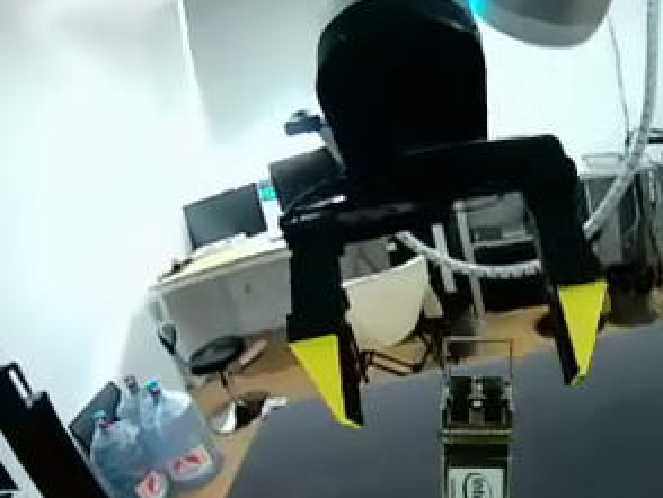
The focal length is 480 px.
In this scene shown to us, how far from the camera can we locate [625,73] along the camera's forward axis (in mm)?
2446

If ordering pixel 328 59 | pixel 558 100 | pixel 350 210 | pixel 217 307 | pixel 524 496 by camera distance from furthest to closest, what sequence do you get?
pixel 217 307 > pixel 558 100 > pixel 524 496 > pixel 350 210 > pixel 328 59

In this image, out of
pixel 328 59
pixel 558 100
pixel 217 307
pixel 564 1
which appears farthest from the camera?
pixel 217 307

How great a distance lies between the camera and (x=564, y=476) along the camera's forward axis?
15.22 inches

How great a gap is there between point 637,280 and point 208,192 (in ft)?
9.142

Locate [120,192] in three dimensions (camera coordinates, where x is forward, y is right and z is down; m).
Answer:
(2.738, -1.318, -0.407)

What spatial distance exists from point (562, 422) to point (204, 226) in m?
3.129

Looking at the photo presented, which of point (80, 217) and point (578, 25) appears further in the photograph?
point (80, 217)

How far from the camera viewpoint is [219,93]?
3146 millimetres

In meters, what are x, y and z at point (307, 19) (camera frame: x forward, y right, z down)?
(2.888, -0.253, -1.518)

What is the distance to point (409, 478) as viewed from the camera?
47.1 centimetres

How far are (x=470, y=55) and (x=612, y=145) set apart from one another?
2.939m

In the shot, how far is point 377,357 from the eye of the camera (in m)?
2.293

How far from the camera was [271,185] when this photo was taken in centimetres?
320.2

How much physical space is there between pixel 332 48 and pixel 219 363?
221.0 cm

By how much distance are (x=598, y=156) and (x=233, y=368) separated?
8.659 ft

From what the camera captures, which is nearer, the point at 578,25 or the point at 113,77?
the point at 578,25

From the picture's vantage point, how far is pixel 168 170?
3240mm

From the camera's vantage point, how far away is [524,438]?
0.466 m

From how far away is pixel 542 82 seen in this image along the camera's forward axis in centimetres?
259.7

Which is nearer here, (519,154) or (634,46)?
(519,154)

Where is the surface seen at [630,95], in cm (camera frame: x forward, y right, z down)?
(246.2, 174.4, -108.2)

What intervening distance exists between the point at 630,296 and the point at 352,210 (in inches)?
91.00
